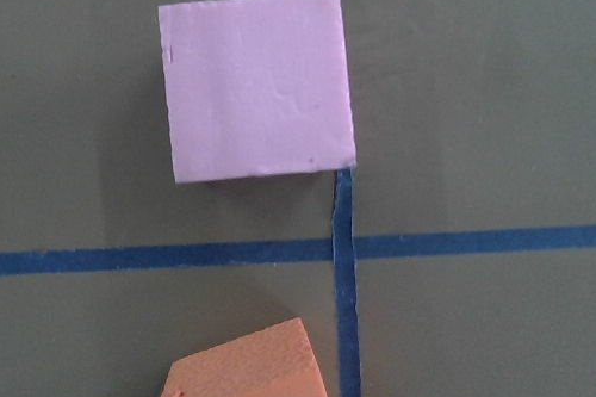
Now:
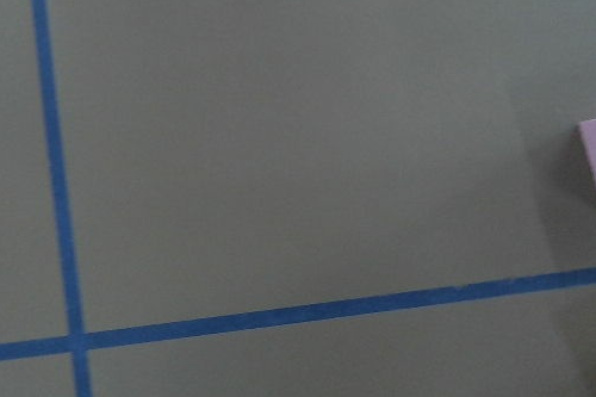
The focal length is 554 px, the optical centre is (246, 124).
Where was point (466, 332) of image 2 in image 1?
out of view
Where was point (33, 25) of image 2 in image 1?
out of view
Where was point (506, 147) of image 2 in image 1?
[66, 73]
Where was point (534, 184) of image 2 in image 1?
[96, 127]
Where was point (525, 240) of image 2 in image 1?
[69, 201]
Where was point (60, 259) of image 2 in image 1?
out of view
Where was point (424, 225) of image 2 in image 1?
out of view
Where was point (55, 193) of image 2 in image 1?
out of view
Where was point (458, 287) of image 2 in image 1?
out of view
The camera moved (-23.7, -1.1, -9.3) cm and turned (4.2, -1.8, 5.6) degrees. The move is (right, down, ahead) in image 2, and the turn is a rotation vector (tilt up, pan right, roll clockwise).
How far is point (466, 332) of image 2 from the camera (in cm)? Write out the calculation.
In image 1: out of view, so can't triangulate
Depth ≈ 33.2 cm
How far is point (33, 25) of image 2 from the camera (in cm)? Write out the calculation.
In image 1: out of view, so can't triangulate
Depth ≈ 36.0 cm
